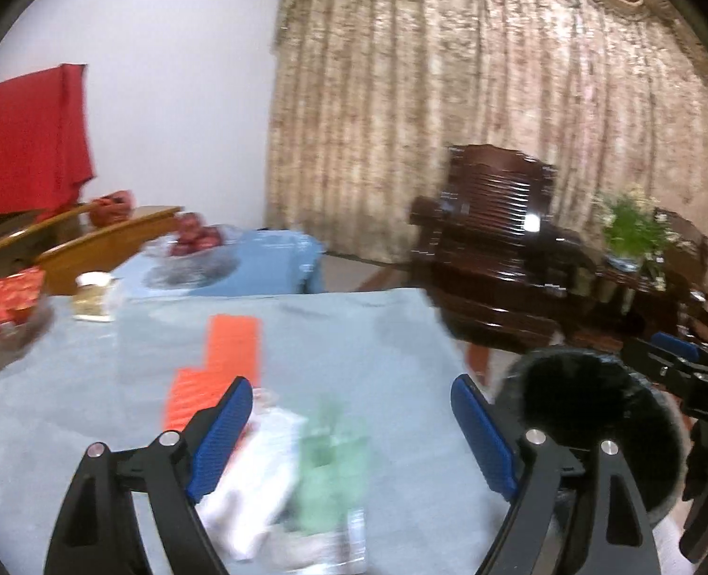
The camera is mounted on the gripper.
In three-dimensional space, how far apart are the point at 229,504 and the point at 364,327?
32.5 cm
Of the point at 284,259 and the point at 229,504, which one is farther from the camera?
The point at 284,259
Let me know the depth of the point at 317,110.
201.6 cm
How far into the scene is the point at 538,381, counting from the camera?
35.8 cm
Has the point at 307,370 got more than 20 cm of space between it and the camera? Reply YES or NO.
YES
